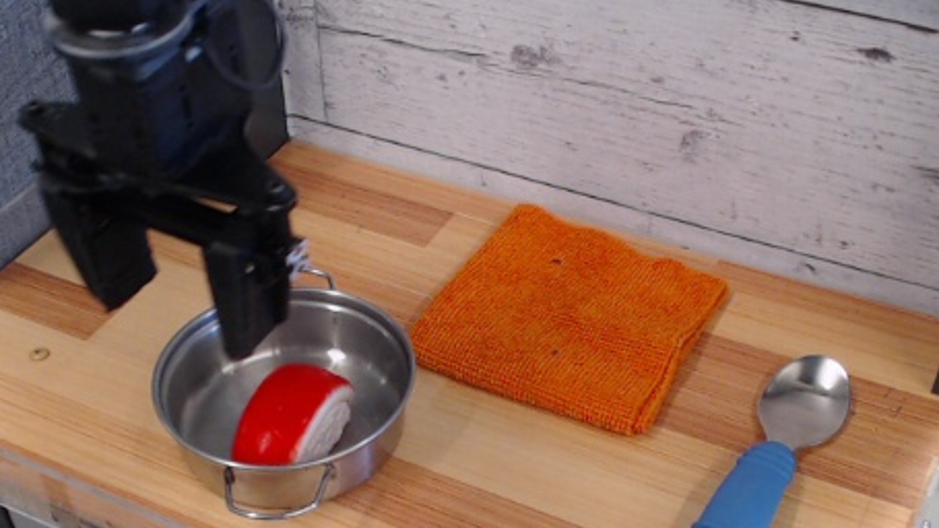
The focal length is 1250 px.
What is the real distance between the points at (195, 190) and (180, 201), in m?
0.028
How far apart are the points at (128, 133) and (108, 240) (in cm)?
6.4
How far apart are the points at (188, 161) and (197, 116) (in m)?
0.014
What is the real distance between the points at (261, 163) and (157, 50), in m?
0.048
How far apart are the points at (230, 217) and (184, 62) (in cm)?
4.5
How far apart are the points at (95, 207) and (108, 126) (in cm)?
4.7
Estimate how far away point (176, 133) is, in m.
0.364
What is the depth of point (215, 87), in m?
0.372
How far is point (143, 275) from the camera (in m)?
0.439
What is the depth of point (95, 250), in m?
0.412
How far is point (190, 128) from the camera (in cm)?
36.9
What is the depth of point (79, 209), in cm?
39.8
